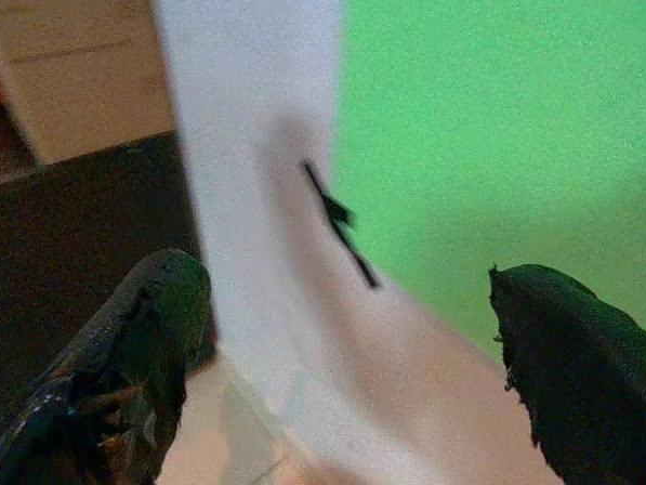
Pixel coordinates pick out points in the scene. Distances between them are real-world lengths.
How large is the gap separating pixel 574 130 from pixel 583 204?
3.2cm

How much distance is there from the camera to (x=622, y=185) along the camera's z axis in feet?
0.558

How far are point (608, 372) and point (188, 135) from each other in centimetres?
54.2

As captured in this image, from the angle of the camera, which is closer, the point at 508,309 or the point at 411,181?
the point at 508,309

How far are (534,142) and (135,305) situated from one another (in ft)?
0.596

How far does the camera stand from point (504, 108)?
0.195m

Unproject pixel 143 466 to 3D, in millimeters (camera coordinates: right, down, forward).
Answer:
(-28, 35, 67)

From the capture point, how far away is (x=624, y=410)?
0.061 meters

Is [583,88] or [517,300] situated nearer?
[517,300]

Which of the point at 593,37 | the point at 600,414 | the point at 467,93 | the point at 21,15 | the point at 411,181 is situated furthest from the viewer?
the point at 21,15

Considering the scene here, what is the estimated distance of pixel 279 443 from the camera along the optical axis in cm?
79.5

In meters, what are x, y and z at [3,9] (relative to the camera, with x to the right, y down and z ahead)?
(-0.294, -0.215, 0.391)

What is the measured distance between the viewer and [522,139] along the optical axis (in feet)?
0.638

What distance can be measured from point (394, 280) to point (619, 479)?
0.253 metres

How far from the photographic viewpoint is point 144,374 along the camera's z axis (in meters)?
0.067

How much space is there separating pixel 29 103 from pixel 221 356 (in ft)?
1.914

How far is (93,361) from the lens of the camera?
61 mm

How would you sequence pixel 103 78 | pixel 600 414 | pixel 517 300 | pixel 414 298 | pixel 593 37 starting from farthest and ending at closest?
pixel 103 78 > pixel 414 298 > pixel 593 37 > pixel 517 300 > pixel 600 414

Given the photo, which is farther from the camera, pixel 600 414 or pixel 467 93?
pixel 467 93

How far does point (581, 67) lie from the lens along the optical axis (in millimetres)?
164

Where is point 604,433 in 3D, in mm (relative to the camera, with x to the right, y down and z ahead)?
(43, 29, 65)

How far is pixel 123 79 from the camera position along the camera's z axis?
48.3cm

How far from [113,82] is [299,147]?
0.270 meters
